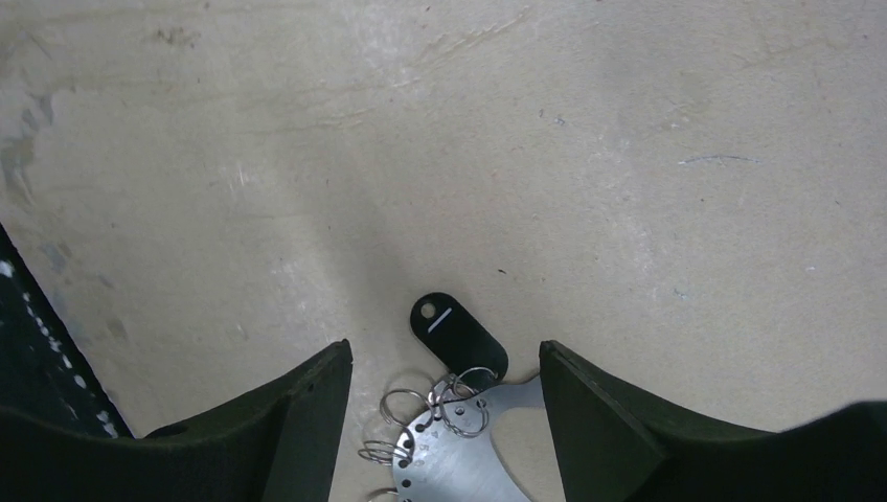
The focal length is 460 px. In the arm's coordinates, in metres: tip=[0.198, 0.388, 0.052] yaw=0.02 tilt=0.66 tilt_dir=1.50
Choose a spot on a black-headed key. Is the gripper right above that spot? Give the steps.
Black-headed key: pixel (458, 333)
Going straight down, the gripper lands at: (440, 305)
Offset right in the picture ≈ 0.008 m
Offset up in the picture ≈ -0.011 m
Picture right, in the arm's axes = (cos(yaw), sin(yaw)) = (cos(0.02), sin(0.02)) = (1.000, 0.020)
Picture up, in the arm's axes = (-sin(yaw), cos(yaw)) = (-0.020, 1.000)
Move = offset right × picture right + offset up × picture up = 0.008 × (1.000, 0.020) + (-0.011) × (-0.020, 1.000) = (0.008, -0.011) m
Target = tip + move = (0.198, 0.388) + (0.008, -0.011) = (0.206, 0.377) m
Distance to move = √(0.008² + (-0.011)²) = 0.014 m
Lined up (within 0.02 m)? 0.014 < 0.02, so yes
